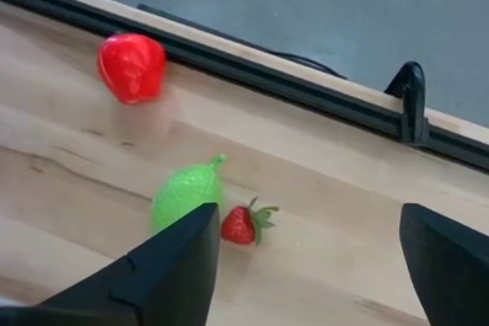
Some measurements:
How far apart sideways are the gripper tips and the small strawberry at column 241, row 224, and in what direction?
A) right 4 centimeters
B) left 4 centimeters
B
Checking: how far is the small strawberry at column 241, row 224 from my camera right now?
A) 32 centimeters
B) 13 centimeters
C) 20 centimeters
A
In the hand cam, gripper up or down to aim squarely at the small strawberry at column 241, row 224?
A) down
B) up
A
